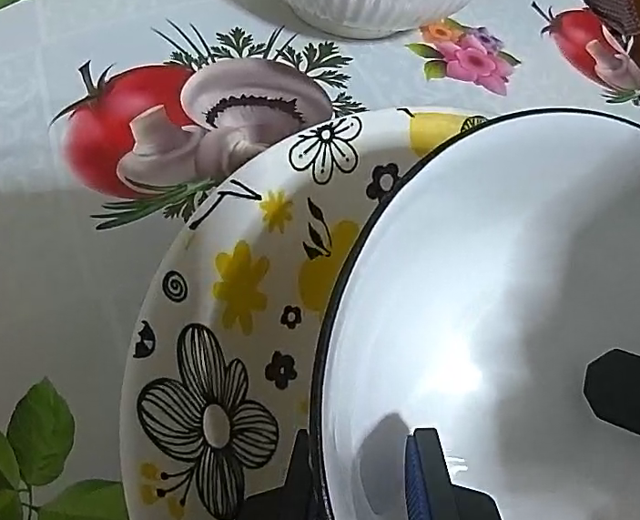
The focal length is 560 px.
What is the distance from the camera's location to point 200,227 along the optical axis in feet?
0.406

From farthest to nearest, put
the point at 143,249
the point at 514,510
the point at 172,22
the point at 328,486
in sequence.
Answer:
the point at 172,22 → the point at 143,249 → the point at 514,510 → the point at 328,486

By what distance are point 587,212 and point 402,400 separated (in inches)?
2.55

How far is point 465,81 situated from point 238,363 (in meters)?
0.173

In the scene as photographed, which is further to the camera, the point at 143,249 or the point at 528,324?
the point at 143,249

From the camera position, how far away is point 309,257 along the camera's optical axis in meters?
0.152

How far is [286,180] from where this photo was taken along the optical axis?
14.0cm

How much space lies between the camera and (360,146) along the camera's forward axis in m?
0.149

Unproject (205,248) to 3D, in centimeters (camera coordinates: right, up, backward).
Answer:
(-2.6, 0.3, -12.4)

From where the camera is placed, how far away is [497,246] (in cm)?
13.1

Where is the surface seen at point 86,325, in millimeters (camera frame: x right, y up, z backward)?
(-71, -19, -157)

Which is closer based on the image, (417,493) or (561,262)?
(417,493)

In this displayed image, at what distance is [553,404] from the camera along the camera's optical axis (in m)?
0.142

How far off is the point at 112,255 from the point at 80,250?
11mm

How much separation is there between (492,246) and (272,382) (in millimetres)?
67

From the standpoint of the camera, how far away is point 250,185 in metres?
0.133

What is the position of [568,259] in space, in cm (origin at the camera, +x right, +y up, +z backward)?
(6.4, 0.1, -13.5)

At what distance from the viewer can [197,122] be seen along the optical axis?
0.202 meters

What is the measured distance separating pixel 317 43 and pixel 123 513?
200 millimetres

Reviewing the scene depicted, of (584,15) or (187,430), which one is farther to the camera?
(584,15)

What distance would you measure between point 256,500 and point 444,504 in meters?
0.032

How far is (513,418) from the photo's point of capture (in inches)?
5.57

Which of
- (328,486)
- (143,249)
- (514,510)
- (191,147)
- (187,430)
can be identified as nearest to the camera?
(328,486)
